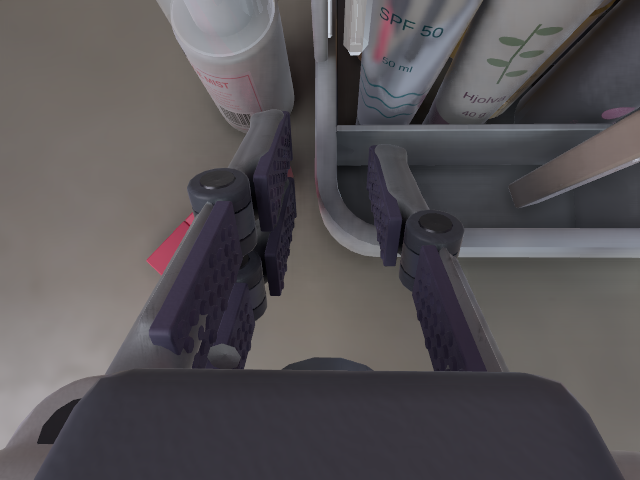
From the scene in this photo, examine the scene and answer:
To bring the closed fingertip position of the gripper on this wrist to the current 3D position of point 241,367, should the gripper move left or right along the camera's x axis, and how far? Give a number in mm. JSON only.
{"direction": "left", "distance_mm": 24}

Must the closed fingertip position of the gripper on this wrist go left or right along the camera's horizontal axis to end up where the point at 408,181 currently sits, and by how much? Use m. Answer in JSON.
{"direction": "right", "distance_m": 0.024}

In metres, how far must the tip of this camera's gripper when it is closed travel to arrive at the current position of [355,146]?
0.048

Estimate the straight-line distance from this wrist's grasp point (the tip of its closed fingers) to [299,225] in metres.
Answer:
0.069

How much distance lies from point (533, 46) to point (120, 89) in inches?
7.96

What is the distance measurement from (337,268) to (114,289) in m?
0.117

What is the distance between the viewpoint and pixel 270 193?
10.0cm

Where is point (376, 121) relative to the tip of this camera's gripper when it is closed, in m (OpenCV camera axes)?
(0.021, -0.034, 0.032)

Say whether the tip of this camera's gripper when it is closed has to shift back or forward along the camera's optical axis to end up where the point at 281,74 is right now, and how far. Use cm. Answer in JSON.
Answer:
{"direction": "forward", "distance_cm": 3.5}

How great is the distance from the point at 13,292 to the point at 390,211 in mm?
206

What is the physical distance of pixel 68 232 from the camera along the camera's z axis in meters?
0.201

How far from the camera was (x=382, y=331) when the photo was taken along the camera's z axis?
0.626ft

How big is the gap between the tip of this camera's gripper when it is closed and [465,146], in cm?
7.7

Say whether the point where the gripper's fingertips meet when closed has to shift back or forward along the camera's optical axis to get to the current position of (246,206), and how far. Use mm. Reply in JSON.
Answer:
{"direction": "back", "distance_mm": 38}

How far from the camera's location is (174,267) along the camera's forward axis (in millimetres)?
69

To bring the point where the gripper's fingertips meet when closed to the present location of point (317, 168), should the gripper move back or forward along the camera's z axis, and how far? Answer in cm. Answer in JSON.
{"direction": "forward", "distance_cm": 2.1}

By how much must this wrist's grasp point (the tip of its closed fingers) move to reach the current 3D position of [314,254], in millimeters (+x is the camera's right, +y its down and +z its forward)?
(-7, 25, 65)

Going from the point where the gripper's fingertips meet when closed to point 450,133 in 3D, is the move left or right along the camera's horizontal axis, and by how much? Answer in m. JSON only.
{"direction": "right", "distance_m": 0.050}

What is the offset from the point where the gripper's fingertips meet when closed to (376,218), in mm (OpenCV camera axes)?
(15, 10, -5)

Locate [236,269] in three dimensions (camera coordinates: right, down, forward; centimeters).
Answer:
(-2.0, 0.7, 9.2)
